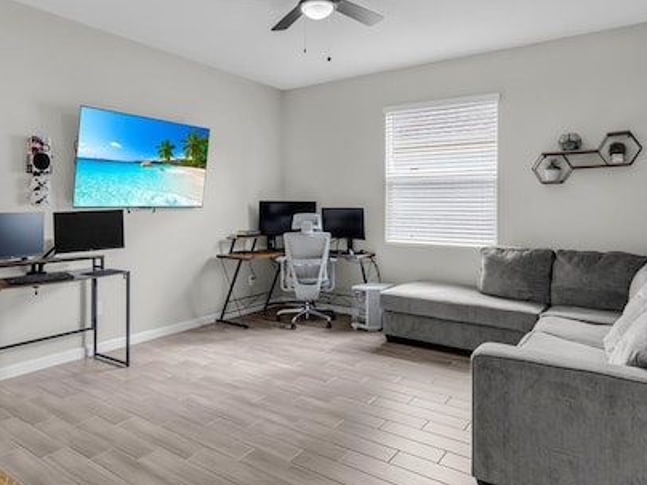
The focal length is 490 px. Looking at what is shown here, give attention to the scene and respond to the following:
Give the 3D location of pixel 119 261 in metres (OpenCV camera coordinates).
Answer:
(-1.83, 0.17, 4.23)

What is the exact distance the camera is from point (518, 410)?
2.21 m

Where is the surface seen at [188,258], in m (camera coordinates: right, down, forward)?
(-1.42, 0.16, 5.00)

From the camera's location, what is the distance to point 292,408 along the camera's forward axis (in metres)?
3.18

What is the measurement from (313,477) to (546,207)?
3441 millimetres

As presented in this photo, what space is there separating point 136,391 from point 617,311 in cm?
367

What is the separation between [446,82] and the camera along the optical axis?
513 cm

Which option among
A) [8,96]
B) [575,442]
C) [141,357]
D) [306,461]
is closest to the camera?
[575,442]

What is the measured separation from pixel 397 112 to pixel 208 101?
6.88ft

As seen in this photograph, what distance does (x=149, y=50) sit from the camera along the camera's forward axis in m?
4.44

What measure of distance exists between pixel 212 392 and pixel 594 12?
161 inches

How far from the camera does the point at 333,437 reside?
282 centimetres

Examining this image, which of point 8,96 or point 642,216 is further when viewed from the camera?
point 642,216

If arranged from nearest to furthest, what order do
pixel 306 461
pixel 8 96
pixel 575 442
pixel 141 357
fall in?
1. pixel 575 442
2. pixel 306 461
3. pixel 8 96
4. pixel 141 357

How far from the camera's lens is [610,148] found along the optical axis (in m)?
4.34

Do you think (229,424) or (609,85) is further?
(609,85)

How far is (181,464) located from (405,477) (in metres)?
1.10

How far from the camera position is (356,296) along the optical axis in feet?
17.0

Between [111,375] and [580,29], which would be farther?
[580,29]

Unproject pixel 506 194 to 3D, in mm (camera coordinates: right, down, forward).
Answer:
(1757, -480, 4898)

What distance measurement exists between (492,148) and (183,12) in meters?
3.19

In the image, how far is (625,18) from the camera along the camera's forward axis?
4069mm

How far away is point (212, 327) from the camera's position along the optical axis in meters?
5.14
